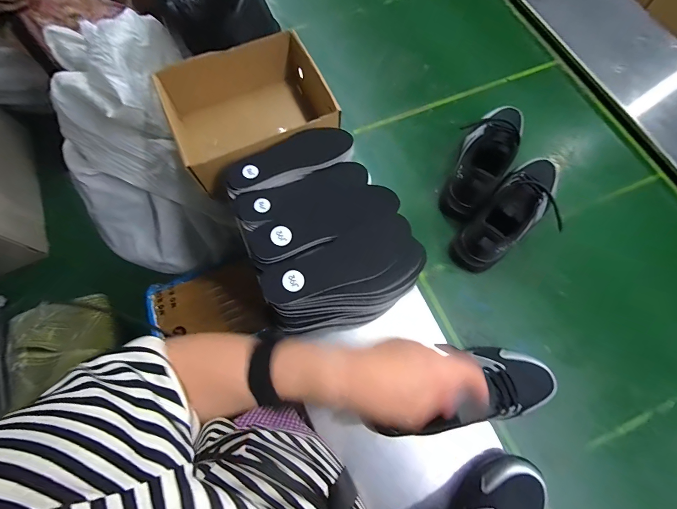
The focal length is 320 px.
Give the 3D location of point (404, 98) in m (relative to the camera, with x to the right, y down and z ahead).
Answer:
(0.142, -0.336, 0.689)

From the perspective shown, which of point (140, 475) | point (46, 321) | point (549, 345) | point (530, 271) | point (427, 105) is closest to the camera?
point (140, 475)

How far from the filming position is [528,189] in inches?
20.43

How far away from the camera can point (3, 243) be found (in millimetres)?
1129

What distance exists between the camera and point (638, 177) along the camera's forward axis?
629 mm

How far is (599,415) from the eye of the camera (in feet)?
1.589

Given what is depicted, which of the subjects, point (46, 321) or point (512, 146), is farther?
point (46, 321)

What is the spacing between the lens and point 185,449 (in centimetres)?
19.6

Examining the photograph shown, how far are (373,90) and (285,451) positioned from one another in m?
0.681

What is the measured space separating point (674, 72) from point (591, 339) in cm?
61.8

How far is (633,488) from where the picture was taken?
0.474 metres

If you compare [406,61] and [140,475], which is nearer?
[140,475]

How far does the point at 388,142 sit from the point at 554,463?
1.978 feet

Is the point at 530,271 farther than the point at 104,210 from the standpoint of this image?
No

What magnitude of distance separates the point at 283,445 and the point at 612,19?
1.080 metres

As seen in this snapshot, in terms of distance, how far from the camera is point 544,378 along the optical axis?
1.429 ft

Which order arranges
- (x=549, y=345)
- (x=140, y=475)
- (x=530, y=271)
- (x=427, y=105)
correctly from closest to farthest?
(x=140, y=475) < (x=549, y=345) < (x=530, y=271) < (x=427, y=105)

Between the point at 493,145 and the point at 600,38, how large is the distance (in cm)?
51.0

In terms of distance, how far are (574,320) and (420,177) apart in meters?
0.361

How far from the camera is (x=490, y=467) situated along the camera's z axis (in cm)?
41.9

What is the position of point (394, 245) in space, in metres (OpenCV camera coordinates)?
(0.076, -0.012, 0.432)

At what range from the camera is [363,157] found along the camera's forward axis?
2.054 feet

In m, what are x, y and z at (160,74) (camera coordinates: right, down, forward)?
(-0.305, -0.307, 0.547)
